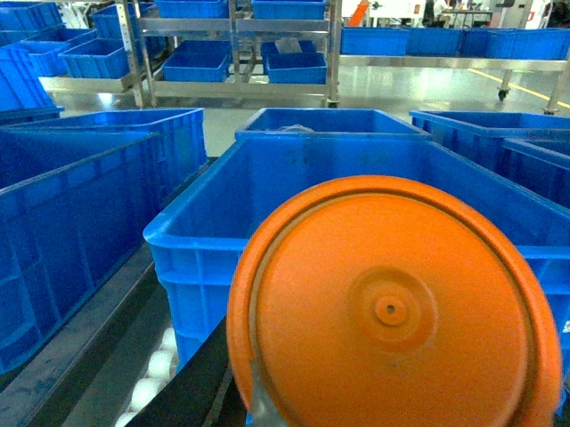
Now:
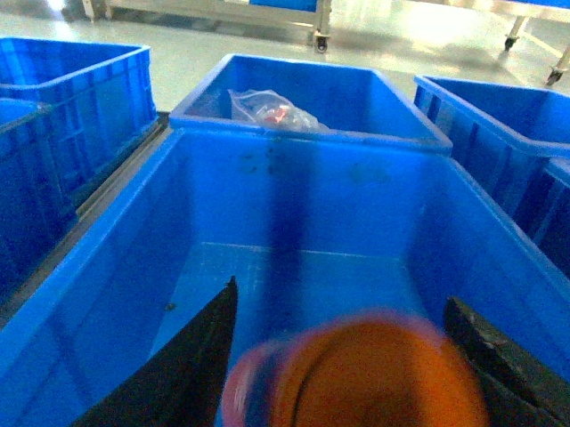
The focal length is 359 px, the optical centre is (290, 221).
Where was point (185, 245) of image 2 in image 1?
[249, 217]
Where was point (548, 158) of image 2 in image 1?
[503, 138]
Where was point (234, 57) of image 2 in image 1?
[267, 110]
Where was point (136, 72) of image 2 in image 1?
[195, 125]
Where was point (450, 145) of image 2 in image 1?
[429, 134]
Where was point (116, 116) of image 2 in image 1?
[184, 154]
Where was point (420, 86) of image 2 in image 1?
[415, 117]
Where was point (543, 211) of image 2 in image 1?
[508, 175]
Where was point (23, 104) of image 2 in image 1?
[139, 133]
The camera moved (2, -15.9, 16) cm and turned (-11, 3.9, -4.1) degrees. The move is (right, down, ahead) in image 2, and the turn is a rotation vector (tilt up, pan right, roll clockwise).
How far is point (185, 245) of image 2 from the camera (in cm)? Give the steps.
Same point in image 1: (249, 217)
Lens distortion: small
Corrected for the turn = (249, 217) rotated by (11, -3.9, 4.1) degrees = (226, 143)
Shift in y = 143 - 245 = -102 px
Pixels from centre = 143 - 221 = -78 px
Depth = (focal length · move down - pixels from centre · move ahead) / shift = (359 · (-15.9) - (-78) · 16) / (-102) = (-5708.1 - (-1248)) / (-102) = -4460.1 / (-102) = 43.7 cm
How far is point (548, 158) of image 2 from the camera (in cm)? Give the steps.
Same point in image 1: (503, 138)
Lens distortion: small
Corrected for the turn = (503, 138) rotated by (11, -3.9, 4.1) degrees = (491, 81)
Shift in y = 81 - 158 = -77 px
Pixels from centre = 81 - 221 = -140 px
Depth = (focal length · move down - pixels from centre · move ahead) / shift = (359 · (-15.9) - (-140) · 16) / (-77) = (-5708.1 - (-2240)) / (-77) = -3468.1 / (-77) = 45.0 cm
